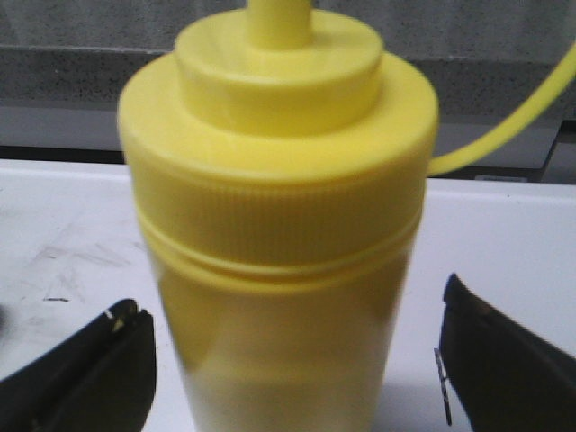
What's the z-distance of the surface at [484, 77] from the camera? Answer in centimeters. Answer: 29.3 cm
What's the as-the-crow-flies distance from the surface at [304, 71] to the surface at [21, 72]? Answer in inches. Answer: 12.1 in
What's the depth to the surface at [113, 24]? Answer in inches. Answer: 13.4 in
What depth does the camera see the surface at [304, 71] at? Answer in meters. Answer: 0.077 m
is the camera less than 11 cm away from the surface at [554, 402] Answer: yep
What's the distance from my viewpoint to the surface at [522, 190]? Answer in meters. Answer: 0.341 m
